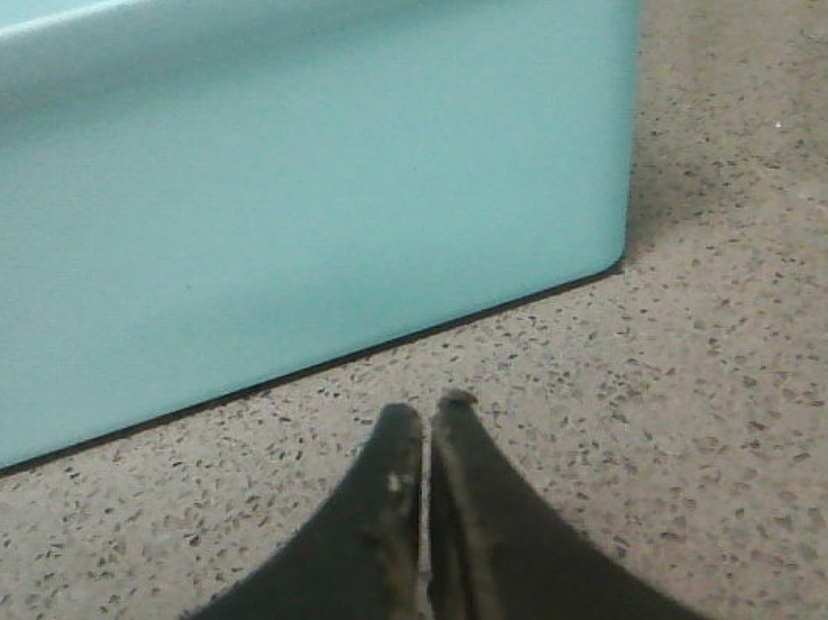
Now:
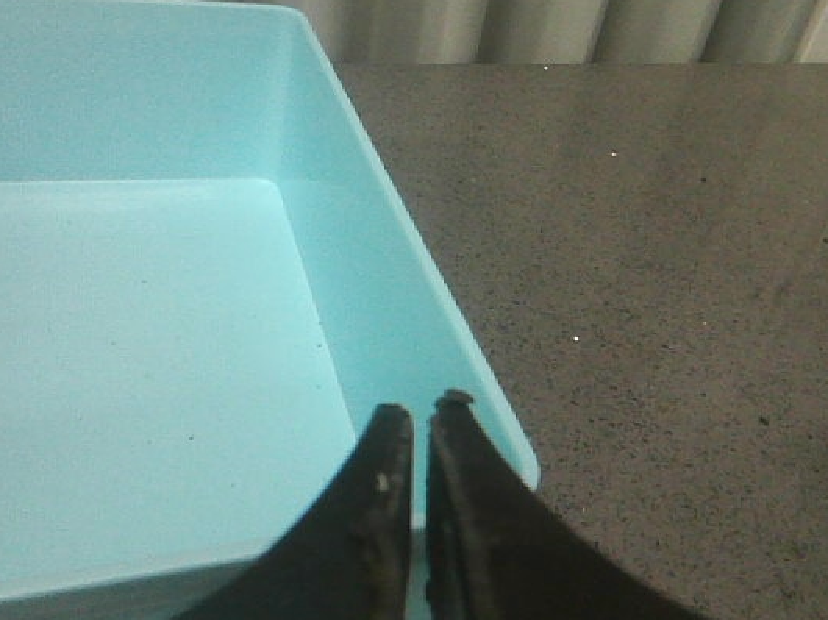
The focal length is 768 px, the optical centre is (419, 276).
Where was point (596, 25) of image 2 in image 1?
out of view
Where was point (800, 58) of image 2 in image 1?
out of view
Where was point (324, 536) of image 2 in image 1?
on the gripper
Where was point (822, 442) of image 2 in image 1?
out of view
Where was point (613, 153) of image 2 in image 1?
out of view
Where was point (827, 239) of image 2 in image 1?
out of view
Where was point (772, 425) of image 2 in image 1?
out of view
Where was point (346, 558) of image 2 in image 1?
on the gripper
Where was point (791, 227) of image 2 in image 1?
out of view
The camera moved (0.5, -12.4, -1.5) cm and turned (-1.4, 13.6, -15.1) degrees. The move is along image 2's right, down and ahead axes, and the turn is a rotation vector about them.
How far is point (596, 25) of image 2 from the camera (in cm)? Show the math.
In image 1: out of view, so can't triangulate
Depth ≈ 68.2 cm
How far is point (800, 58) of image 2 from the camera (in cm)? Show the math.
In image 1: out of view, so can't triangulate
Depth ≈ 80.8 cm
